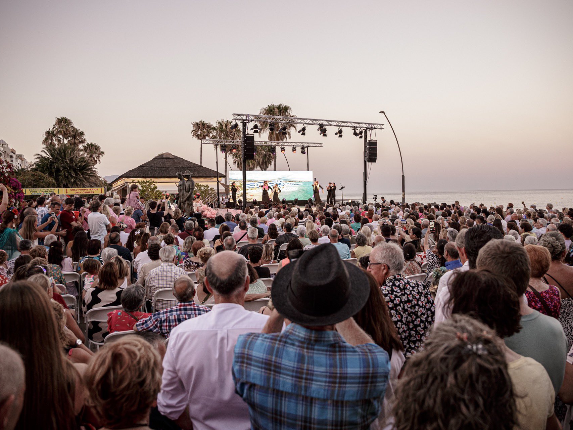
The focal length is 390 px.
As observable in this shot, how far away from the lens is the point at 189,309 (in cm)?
283

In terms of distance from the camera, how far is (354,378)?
1.39 m

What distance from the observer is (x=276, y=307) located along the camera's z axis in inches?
61.9

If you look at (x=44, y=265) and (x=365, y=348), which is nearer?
(x=365, y=348)

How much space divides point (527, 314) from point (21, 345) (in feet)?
7.81

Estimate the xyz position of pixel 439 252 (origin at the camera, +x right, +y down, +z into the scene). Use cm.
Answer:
(203, 50, 515)

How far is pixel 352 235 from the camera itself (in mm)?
8531

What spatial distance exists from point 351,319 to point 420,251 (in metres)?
6.65

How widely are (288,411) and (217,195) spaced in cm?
2952

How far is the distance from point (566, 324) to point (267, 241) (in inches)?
206

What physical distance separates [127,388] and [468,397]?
45.3 inches

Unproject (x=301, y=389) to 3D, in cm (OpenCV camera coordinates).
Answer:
(5, 63, 142)

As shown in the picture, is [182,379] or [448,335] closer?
[448,335]

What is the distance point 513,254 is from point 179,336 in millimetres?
1881

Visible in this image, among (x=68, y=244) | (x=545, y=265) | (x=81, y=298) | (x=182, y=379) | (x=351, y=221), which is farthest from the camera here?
(x=351, y=221)

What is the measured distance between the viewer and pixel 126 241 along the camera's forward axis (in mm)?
7760

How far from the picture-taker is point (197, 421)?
208 centimetres

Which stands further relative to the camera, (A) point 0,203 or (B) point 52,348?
(A) point 0,203

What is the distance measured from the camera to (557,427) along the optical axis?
5.69ft

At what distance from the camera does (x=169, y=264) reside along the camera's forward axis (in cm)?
479

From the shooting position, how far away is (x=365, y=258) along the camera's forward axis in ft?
15.0

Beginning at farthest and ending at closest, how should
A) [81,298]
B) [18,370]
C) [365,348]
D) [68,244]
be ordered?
[68,244]
[81,298]
[365,348]
[18,370]

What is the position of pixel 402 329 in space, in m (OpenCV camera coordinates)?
(0.75, 0.74, 2.55)
